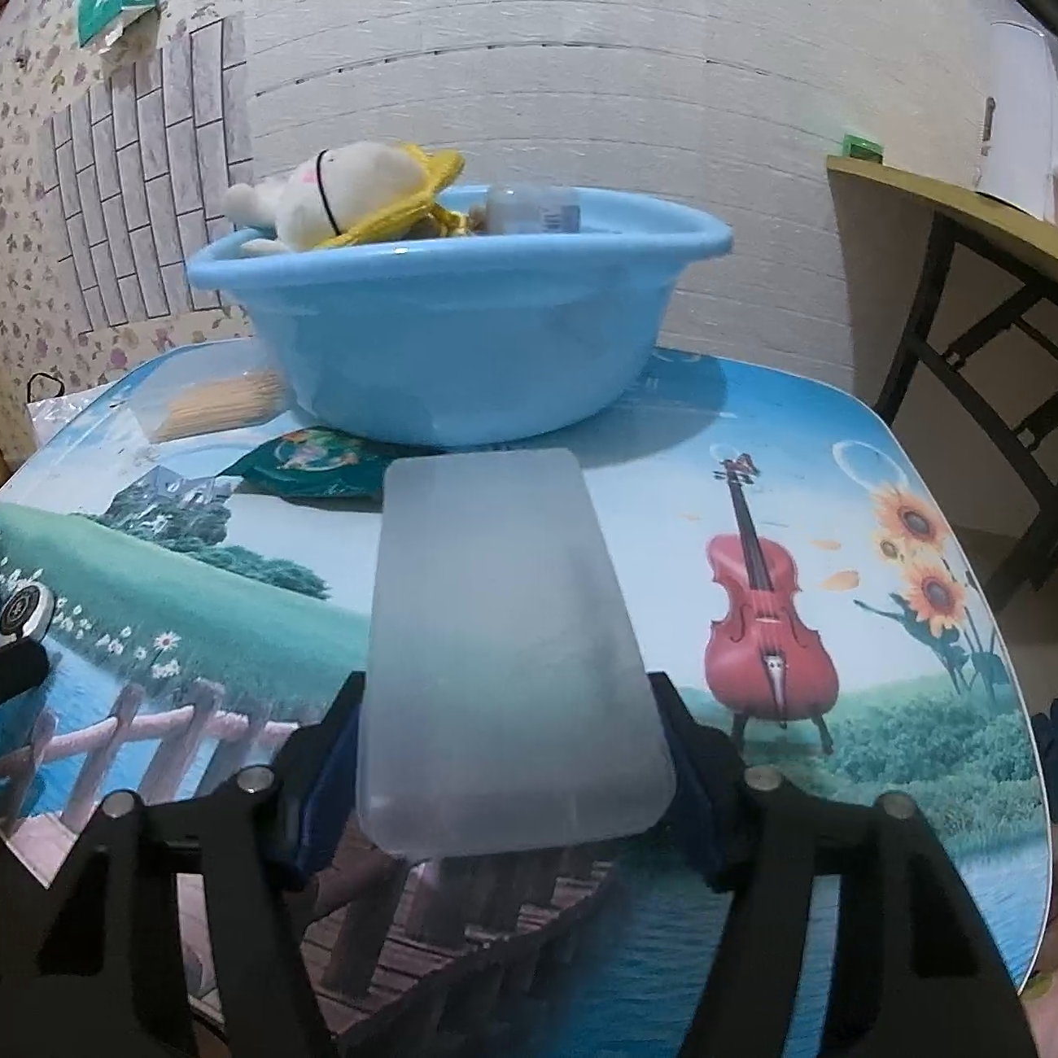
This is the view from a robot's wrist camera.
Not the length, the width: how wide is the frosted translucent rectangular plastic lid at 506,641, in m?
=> 0.06 metres
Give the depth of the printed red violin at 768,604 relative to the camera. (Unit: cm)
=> 15 centimetres
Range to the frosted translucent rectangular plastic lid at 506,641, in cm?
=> 11 centimetres
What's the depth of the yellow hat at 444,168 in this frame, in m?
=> 0.20 metres
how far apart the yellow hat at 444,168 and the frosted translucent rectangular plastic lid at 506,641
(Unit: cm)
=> 23 centimetres
